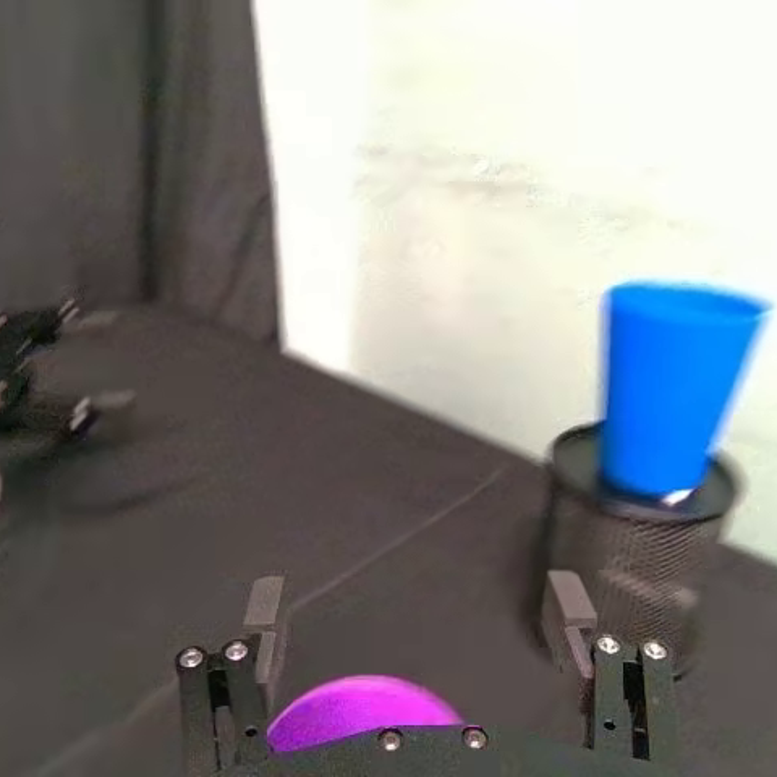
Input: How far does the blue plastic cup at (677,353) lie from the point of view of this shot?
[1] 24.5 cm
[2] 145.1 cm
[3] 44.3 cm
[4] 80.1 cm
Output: 1
